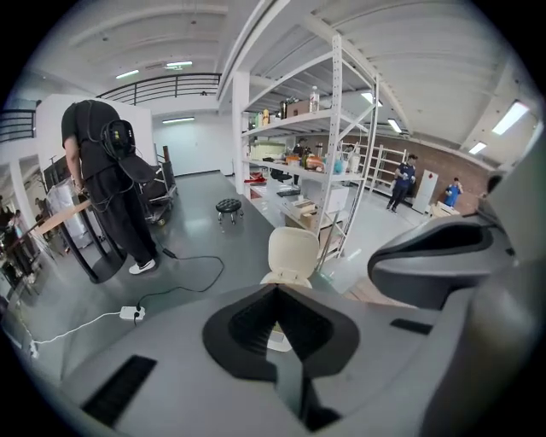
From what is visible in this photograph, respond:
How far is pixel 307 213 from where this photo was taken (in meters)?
1.04

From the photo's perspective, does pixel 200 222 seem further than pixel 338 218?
Yes

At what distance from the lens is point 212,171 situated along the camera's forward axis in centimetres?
484.4

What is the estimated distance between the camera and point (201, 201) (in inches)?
87.31

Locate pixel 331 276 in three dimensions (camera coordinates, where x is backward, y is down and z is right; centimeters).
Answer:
(-128.8, 61.7, 60.9)

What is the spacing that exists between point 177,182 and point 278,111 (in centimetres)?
382.1

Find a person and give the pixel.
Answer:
(106, 192)

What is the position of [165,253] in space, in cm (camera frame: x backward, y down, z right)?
(-105.6, 34.7, -112.7)

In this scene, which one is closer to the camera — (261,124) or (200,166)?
(261,124)

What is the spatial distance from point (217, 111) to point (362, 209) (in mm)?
5599

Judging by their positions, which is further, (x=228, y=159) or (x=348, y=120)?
(x=228, y=159)

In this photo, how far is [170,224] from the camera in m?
1.52

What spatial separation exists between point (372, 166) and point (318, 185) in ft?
16.20

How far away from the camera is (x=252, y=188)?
1.98 m

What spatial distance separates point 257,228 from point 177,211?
1477 mm

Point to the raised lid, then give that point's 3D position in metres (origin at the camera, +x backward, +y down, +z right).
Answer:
(293, 252), at (-0.475, 0.122, 0.068)

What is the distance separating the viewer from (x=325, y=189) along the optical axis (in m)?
0.81

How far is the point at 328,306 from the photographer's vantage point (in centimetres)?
6.8

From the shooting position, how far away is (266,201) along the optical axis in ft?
8.29
